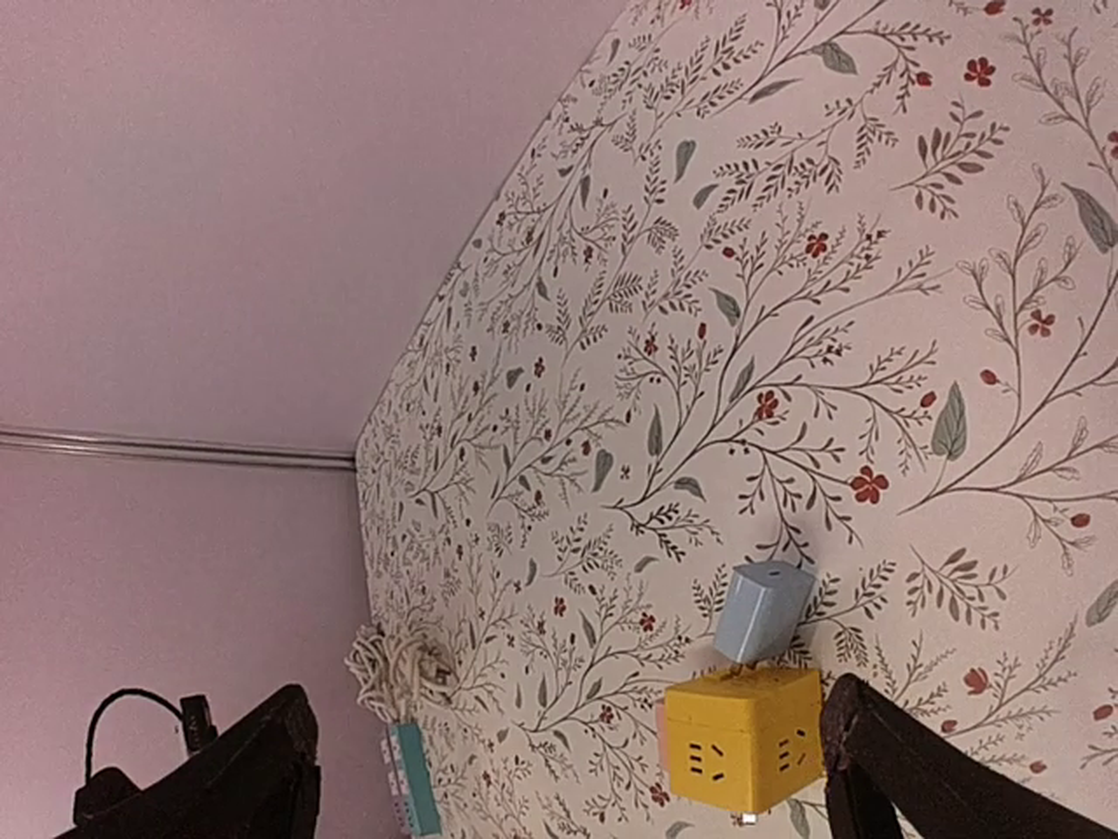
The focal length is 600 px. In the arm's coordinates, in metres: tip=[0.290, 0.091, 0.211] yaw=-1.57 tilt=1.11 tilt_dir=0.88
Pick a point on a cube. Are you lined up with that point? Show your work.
Cube: at (743, 734)
Spot straight below the gripper: (977, 579)
Offset right in the image: about -0.084 m
Offset up in the image: about -0.063 m
Image right, in the arm's axes = (cos(yaw), sin(yaw)) = (cos(-1.57), sin(-1.57)) = (0.001, -1.000)
Image up, in the arm's axes = (-sin(yaw), cos(yaw)) = (1.000, 0.001)
Move = offset right * image right + offset up * image up = -0.084 * (0.001, -1.000) + (-0.063) * (1.000, 0.001) = (-0.063, 0.084) m
New position = tip + move = (0.290, 0.091) + (-0.063, 0.084) = (0.227, 0.175) m
Distance to move = sqrt((-0.063)^2 + 0.084^2) = 0.105 m
Lined up (within 0.02 m)? 0.105 >= 0.02, so no
